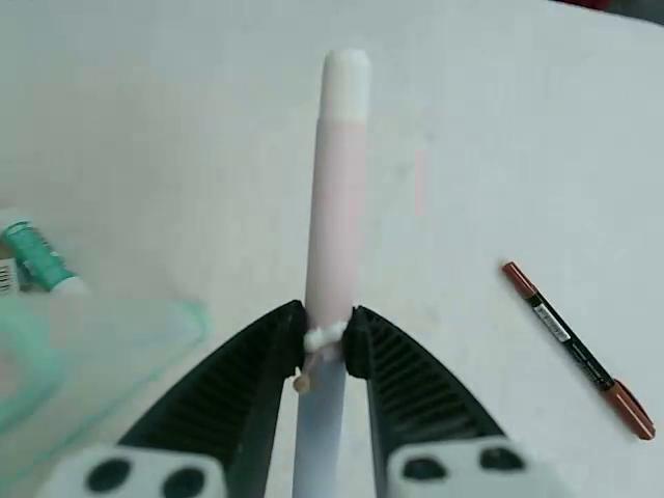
What's the range from the camera to the spot at pixel x=548, y=90, in cm? Answer in a sentence.
Answer:
The camera is 34 cm from the spot at pixel x=548, y=90.
Estimate the distance between the camera and the spot at pixel x=109, y=18. I need it in cm. Answer in a sentence.
Answer:
The spot at pixel x=109, y=18 sits about 33 cm away.
Tell me how far into the scene the spot at pixel x=84, y=475 sits, measured from the camera. I need it in cm. Tell me briefly.
Answer:
7 cm from the camera.
in the picture how much farther away the spot at pixel x=490, y=149 is than the spot at pixel x=418, y=361
I need it in cm. Tell me briefly.
Answer:
22 cm behind.
Judging from the image, how far is the spot at pixel x=84, y=475 from the spot at pixel x=490, y=149, in cm? Tell me briefly.
Answer:
Close to 31 cm.
How far off is the spot at pixel x=243, y=400 from whoever took this picture, in cm? Answer in a sentence.
Answer:
It's about 9 cm away.
How far does the spot at pixel x=164, y=421 lie from the point of view of this shot, in cm? Answer in a sentence.
Answer:
The depth is 9 cm.
